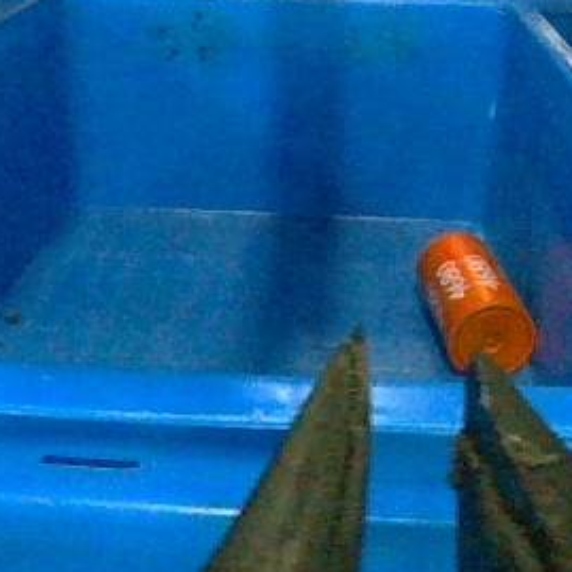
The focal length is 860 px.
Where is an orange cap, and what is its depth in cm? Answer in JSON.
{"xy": [475, 300], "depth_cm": 43.5}
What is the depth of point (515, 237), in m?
0.493
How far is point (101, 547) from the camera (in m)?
0.174
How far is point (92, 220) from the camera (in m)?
0.584
